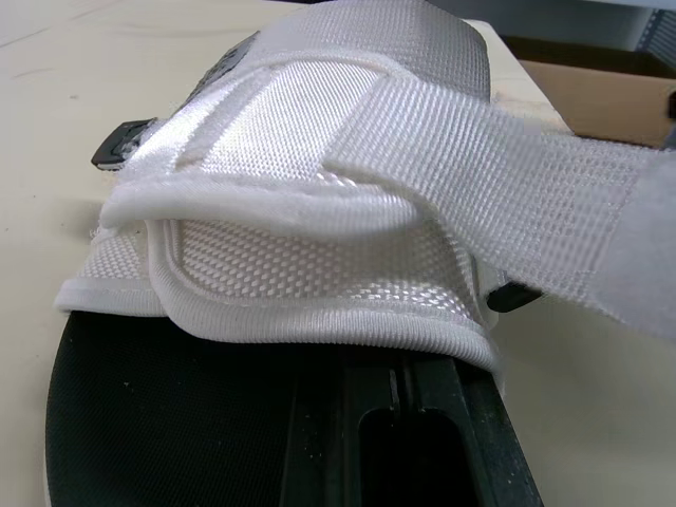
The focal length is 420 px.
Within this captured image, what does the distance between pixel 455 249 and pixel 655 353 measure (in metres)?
0.120

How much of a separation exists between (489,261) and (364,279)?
20mm

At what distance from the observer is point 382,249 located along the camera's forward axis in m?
0.065

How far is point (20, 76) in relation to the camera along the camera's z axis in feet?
0.986

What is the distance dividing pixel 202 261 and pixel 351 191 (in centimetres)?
2.8

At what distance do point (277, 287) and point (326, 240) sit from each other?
0.011 m

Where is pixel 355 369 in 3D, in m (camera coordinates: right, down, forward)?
(0.002, 0.017, 0.062)

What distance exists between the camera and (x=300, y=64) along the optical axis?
3.64 inches

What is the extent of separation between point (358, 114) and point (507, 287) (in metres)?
0.048

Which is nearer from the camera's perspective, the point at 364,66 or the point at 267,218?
the point at 267,218

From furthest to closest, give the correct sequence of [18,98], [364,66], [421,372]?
[18,98], [364,66], [421,372]

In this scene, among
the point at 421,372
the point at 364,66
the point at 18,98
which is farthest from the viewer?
the point at 18,98

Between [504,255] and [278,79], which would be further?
[278,79]

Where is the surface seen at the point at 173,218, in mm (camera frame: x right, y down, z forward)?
(-29, -7, 72)

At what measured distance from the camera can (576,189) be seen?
6.6 cm

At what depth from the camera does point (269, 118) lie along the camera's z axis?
77 mm

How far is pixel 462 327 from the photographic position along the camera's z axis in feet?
0.211

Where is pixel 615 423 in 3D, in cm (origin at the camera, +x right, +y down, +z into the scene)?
(8.0, 4.9, 12.1)

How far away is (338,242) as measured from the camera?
6.4cm

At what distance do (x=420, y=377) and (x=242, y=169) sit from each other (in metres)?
0.042

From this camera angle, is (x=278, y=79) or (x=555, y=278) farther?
(x=278, y=79)

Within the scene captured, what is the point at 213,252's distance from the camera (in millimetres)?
70

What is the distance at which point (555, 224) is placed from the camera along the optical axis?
0.214ft
